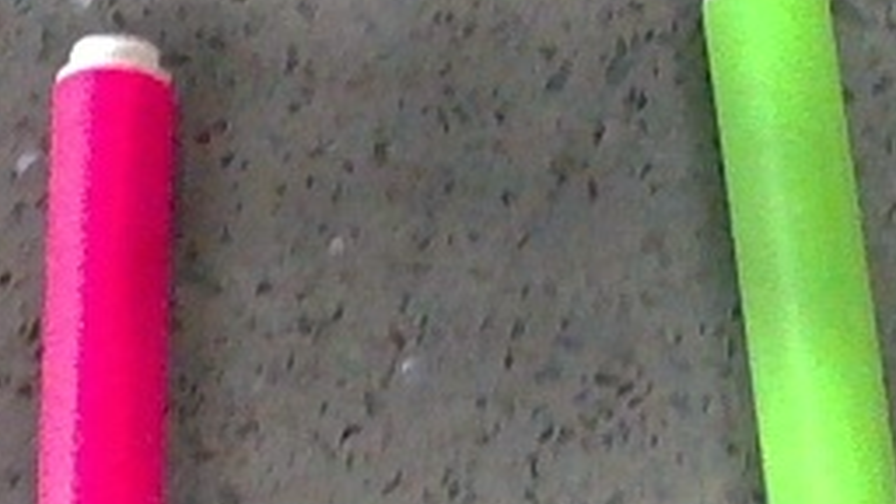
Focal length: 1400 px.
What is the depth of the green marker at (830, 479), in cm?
15.6
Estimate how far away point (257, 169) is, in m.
0.19
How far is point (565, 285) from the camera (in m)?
0.18
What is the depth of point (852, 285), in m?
0.16
